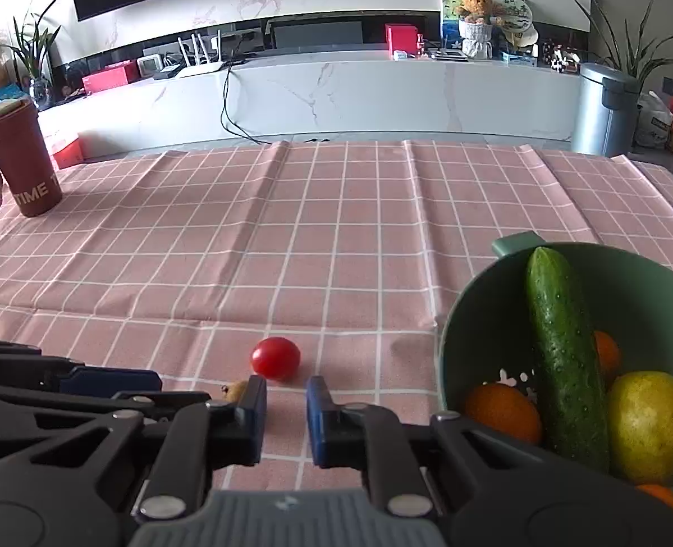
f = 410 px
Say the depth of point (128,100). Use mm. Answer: 1613
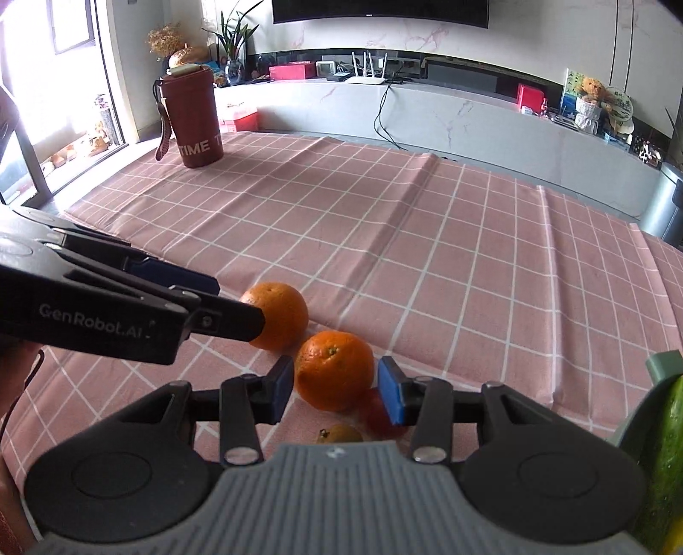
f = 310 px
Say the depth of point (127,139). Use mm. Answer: 2101
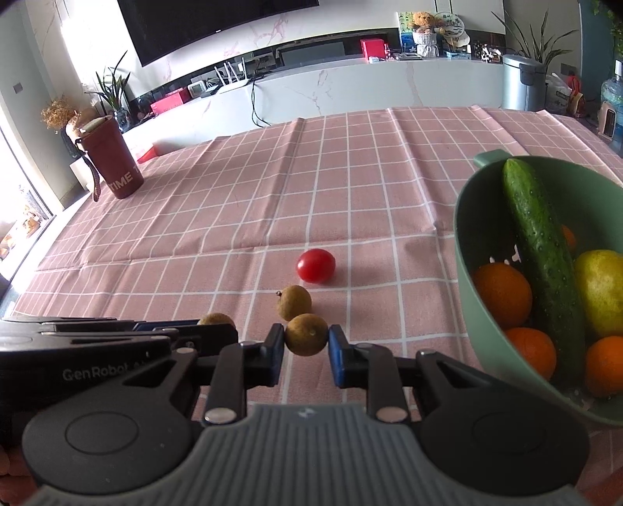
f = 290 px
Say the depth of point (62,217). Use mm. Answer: 1839
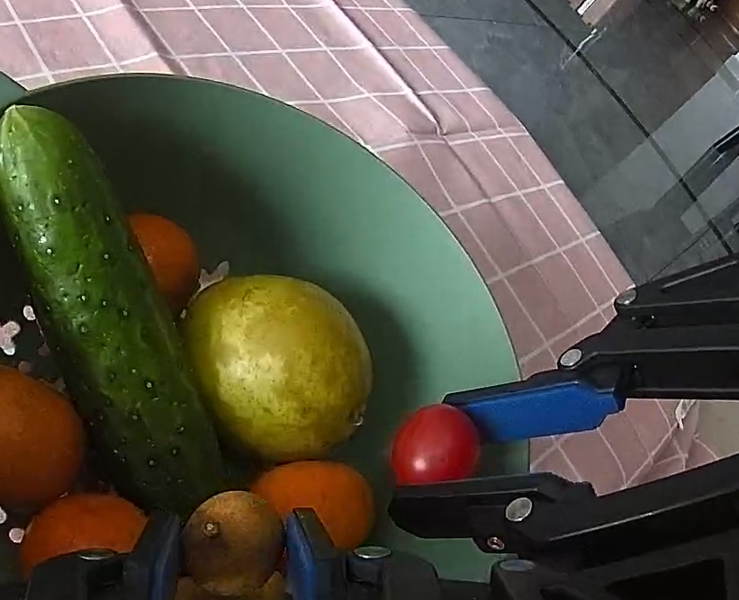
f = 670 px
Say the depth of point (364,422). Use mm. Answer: 262
